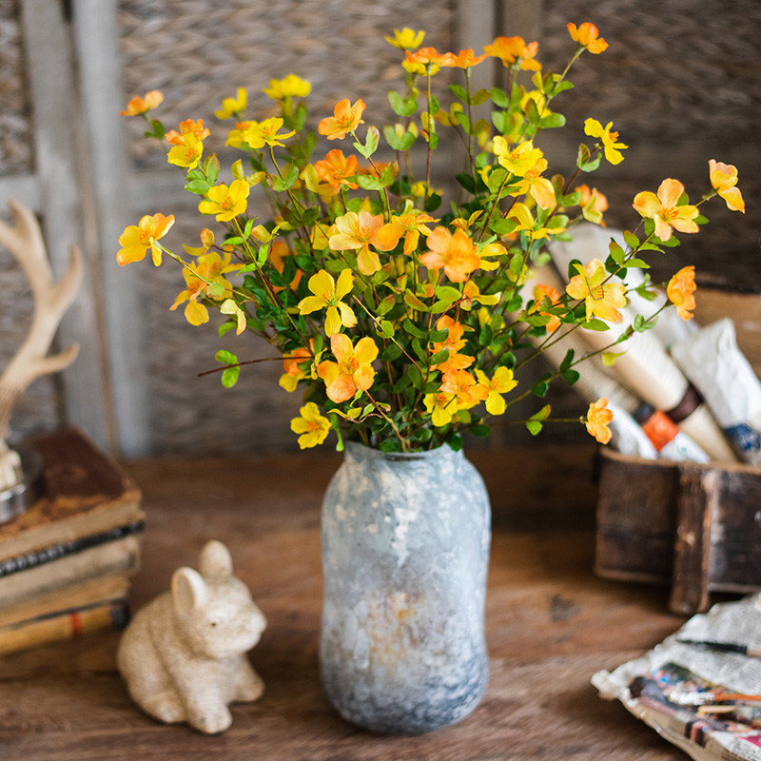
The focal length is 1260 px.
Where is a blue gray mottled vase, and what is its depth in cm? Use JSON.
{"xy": [405, 588], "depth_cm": 90.2}
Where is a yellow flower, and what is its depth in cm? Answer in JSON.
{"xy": [204, 285], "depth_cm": 82.1}
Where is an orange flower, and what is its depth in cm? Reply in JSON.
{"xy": [667, 209], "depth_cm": 79.8}
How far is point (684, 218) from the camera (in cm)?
79.6
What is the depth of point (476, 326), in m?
0.86
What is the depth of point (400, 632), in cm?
90.9
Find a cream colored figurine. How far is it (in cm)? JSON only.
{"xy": [195, 646], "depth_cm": 93.5}
